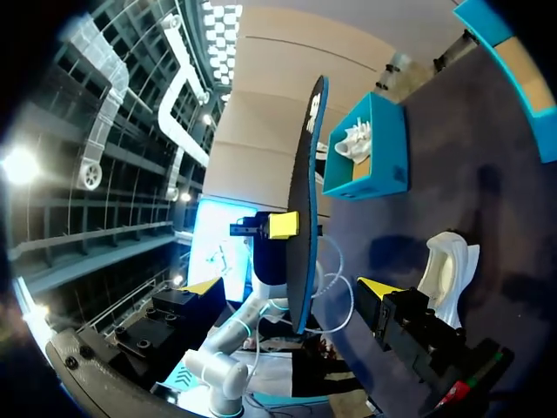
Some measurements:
- Depth of the point at [227, 124] minus depth of the point at [380, 215]? Roughly is fine.
- It's 1.4 m deeper.
- Need to know the nearer one: the point at [310, 234] or the point at [190, 77].
- The point at [310, 234] is closest.
- Tell me which of the point at [244, 180] and the point at [151, 241] sits nearer to the lens.
- The point at [244, 180] sits closer.
